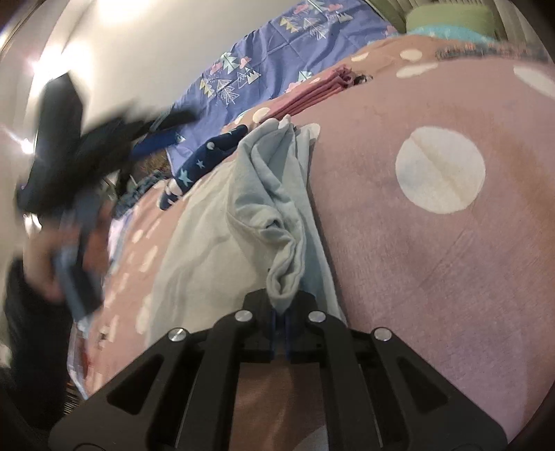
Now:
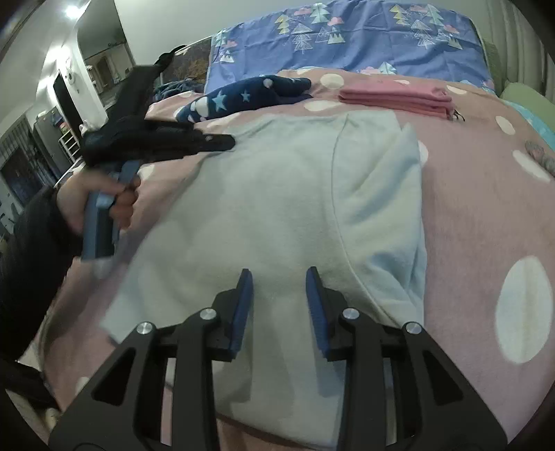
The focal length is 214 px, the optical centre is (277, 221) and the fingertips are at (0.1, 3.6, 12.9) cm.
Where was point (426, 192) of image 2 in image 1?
[314, 155]
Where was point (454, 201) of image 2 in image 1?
[336, 146]
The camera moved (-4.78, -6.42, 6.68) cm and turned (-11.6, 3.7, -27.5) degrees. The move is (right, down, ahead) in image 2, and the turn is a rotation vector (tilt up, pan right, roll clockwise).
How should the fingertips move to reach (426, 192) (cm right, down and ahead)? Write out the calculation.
Match in image 1: (314, 155)
Lens distortion: too large to triangulate
Estimated depth ≈ 12.9 cm
Right of the camera ≈ 11.0 cm
Down from the camera ≈ -2.1 cm
Offset = (right, down, depth) − fingertips = (11.0, -2.1, 12.9) − (0.1, 3.6, 12.9) = (10.9, -5.7, 0.0) cm
Between the fingers? no
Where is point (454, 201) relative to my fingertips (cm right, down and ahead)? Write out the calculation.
Match in image 1: (336, 146)
Lens distortion: too large to triangulate
Estimated depth ≈ 11.6 cm
Right of the camera ≈ 13.0 cm
Down from the camera ≈ -1.4 cm
Offset = (right, down, depth) − fingertips = (13.0, -1.4, 11.6) − (0.1, 3.6, 12.9) = (12.9, -5.0, -1.3) cm
Between the fingers? no
